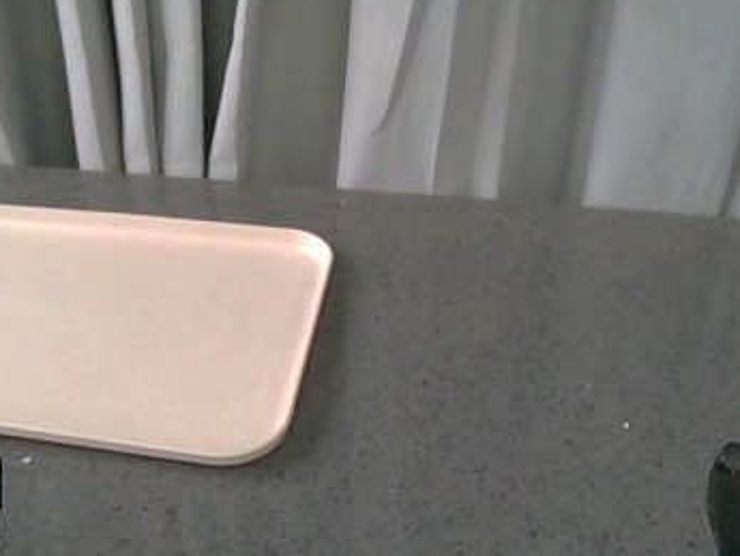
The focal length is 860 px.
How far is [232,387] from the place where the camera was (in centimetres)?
47.9

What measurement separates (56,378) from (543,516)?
10.79 inches

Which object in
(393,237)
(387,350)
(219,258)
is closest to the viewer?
(387,350)

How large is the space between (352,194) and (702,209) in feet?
0.872

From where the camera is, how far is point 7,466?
0.420 metres

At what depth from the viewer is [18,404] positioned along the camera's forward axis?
45.6cm

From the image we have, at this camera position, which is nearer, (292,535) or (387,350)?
(292,535)

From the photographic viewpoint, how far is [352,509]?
410 mm

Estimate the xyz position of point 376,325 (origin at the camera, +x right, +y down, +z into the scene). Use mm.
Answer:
(3, 30, 542)

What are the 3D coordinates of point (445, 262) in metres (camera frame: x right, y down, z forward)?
(0.052, -0.011, 0.611)

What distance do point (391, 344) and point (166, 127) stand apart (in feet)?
0.951

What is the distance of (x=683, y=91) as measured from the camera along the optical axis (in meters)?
0.611

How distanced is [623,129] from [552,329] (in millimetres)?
182

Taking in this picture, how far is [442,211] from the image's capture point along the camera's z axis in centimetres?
67.9

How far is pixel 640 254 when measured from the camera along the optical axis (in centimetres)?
63.5

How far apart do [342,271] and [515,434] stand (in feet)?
0.610

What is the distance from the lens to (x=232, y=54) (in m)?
0.638

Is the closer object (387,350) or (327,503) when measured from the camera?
(327,503)

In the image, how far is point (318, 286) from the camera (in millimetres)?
560

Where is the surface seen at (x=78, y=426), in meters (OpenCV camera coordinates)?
(-0.156, 0.079, 0.444)

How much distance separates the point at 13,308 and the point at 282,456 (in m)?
0.220

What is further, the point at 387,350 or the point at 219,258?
the point at 219,258

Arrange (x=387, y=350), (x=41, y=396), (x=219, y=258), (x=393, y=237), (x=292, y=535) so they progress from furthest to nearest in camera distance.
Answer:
1. (x=393, y=237)
2. (x=219, y=258)
3. (x=387, y=350)
4. (x=41, y=396)
5. (x=292, y=535)
